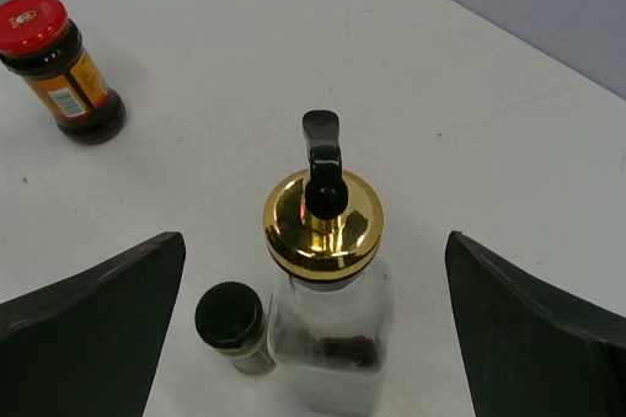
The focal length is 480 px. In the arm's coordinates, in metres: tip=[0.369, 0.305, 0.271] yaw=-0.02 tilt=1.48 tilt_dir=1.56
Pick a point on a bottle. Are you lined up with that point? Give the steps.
Bottle: pixel (31, 32)
Going straight down, the gripper lands at: (313, 246)
Offset right in the image ~ -0.241 m
Offset up in the image ~ 0.247 m
Image right, in the arm's axes = (cos(yaw), sin(yaw)) = (cos(-0.02), sin(-0.02)) = (1.000, -0.020)
Image up, in the arm's axes = (-sin(yaw), cos(yaw)) = (0.020, 1.000)
Move = offset right * image right + offset up * image up = -0.241 * (1.000, -0.020) + 0.247 * (0.020, 1.000) = (-0.236, 0.252) m
Goal = tip + move = (0.369, 0.305) + (-0.236, 0.252) = (0.133, 0.557) m
Distance to move = sqrt((-0.236)**2 + 0.252**2) = 0.345 m
Lined up (within 0.02 m)? 0.345 >= 0.02, so no
